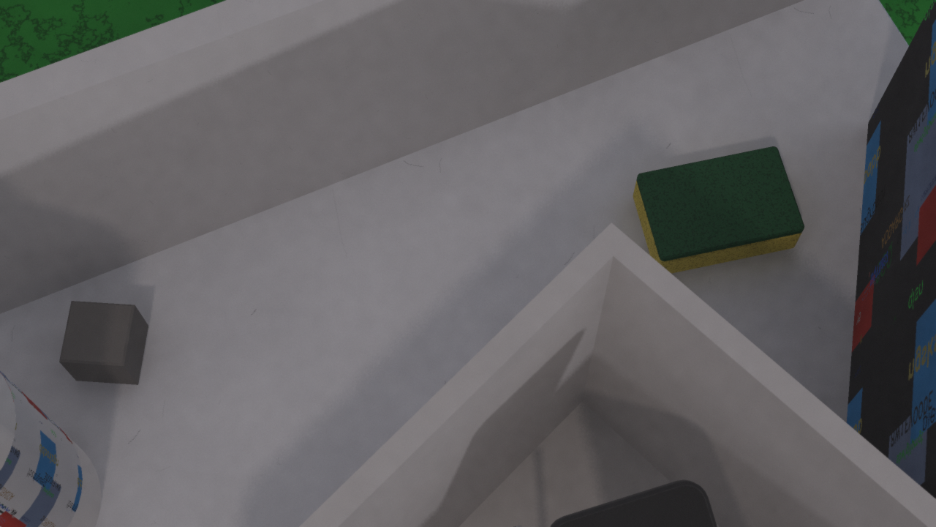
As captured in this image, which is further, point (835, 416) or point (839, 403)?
point (839, 403)

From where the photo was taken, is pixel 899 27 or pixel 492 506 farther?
pixel 899 27

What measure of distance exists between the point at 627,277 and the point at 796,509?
5.90 inches

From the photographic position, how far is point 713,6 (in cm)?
86.6

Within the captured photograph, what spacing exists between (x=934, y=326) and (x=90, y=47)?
138.1 centimetres

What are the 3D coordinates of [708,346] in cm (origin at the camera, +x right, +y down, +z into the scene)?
(10.5, 3.6, 59.4)

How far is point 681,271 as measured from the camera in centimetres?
83.5

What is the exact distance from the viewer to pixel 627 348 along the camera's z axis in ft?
2.22

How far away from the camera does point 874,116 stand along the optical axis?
33.80 inches

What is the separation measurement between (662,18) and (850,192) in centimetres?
16.1

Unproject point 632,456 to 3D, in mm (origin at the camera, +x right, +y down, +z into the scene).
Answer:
(95, 111, 790)

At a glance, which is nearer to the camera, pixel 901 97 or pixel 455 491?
pixel 455 491

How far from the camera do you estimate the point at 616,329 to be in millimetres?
668

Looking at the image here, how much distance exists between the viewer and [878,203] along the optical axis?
2.642 ft

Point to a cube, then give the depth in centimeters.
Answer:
(104,342), 78.4 centimeters

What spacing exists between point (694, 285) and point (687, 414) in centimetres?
16.9

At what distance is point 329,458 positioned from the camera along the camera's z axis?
0.80m

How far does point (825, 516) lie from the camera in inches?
24.99
